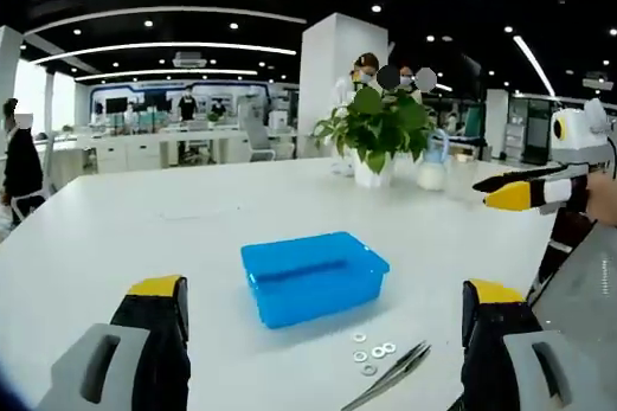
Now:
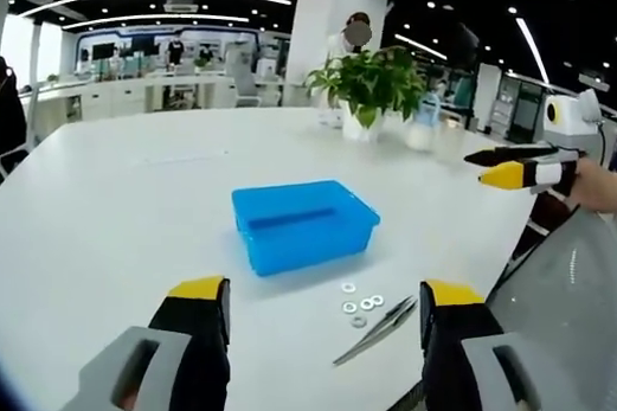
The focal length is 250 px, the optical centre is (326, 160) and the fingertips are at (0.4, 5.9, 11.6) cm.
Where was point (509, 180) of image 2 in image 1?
[516, 201]
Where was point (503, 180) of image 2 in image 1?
[509, 201]
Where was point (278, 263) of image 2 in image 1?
[288, 315]
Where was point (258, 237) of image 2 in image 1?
[267, 291]
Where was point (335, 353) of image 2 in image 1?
[344, 402]
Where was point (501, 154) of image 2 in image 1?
[511, 178]
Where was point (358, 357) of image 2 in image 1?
[367, 404]
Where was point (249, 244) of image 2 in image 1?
[258, 298]
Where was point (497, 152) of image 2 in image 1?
[507, 177]
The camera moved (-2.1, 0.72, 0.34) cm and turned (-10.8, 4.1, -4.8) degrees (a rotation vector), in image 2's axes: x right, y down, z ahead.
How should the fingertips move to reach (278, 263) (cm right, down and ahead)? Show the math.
Match in image 1: (288, 315)
Lens distortion: too large to triangulate
Estimated depth ≈ 25.5 cm
Right of the camera ≈ -5.3 cm
Down from the camera ≈ 11.4 cm
Offset = (right, down, depth) - fingertips = (-5.3, 11.4, 25.5) - (0.4, 5.9, 11.6) = (-5.7, 5.5, 13.9) cm
Between the fingers? no
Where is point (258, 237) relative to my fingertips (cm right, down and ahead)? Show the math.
Match in image 1: (267, 291)
Lens distortion: too large to triangulate
Estimated depth ≈ 31.4 cm
Right of the camera ≈ -9.1 cm
Down from the camera ≈ 10.3 cm
Offset = (right, down, depth) - fingertips = (-9.1, 10.3, 31.4) - (0.4, 5.9, 11.6) = (-9.5, 4.4, 19.8) cm
Between the fingers? no
